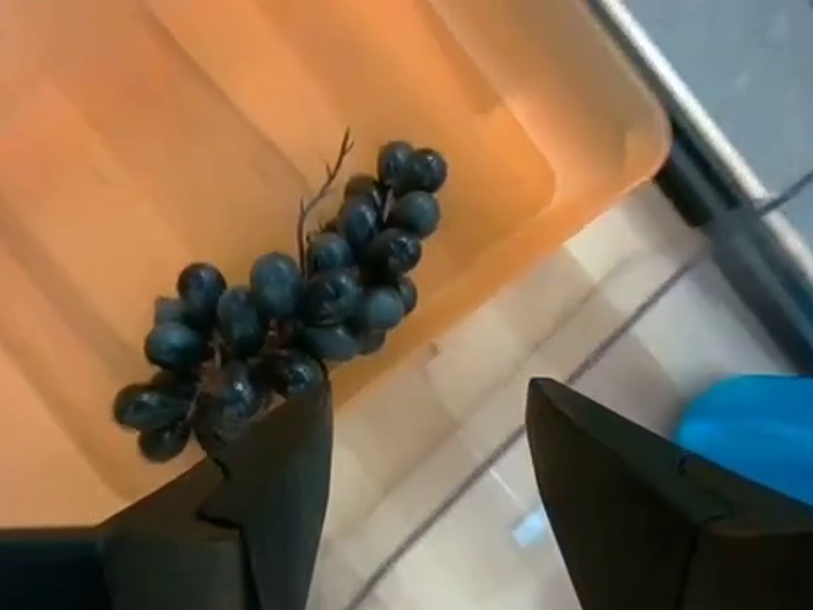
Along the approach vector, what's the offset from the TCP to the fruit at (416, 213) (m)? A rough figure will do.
0.11

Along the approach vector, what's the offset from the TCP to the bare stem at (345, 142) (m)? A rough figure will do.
0.16

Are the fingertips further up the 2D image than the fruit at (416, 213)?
No.

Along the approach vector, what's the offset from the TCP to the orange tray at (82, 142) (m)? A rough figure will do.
0.15

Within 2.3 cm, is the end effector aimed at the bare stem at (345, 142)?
No.

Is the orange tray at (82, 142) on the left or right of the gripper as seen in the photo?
left

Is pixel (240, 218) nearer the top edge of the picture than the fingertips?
Yes.

